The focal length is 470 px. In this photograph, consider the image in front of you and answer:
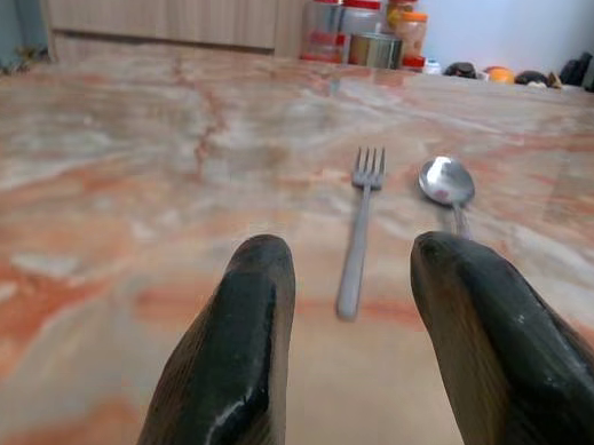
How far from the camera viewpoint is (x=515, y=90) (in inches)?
30.27

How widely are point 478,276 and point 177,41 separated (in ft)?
3.62

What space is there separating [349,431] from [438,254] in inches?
3.43

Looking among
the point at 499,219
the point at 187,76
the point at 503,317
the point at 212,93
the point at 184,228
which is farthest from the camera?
the point at 187,76

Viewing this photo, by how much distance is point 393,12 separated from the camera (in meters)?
1.38

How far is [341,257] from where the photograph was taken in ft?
0.81

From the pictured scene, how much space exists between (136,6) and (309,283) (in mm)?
1021

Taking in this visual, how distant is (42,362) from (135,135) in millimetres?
270

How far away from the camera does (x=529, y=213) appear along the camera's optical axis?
1.045 feet

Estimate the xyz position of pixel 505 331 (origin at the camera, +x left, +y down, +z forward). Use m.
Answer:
(-0.029, 0.015, 0.063)

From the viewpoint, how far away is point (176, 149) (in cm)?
38.3

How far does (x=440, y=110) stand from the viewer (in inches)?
23.28

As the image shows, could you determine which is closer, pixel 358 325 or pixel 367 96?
pixel 358 325

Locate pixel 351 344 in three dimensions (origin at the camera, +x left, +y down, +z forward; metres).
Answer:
(-0.022, 0.049, 0.186)

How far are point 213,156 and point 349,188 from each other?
0.381ft

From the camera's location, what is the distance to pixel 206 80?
0.63 meters

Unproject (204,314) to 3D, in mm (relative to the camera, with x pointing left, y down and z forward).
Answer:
(14, 14, 71)

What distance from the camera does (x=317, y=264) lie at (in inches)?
9.38

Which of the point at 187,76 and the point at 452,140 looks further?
the point at 187,76

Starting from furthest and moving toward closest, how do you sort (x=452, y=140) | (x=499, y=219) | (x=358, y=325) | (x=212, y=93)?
(x=212, y=93) → (x=452, y=140) → (x=499, y=219) → (x=358, y=325)

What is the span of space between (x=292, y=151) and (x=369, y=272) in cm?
18.9

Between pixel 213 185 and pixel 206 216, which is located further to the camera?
pixel 213 185

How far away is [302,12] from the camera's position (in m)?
1.20
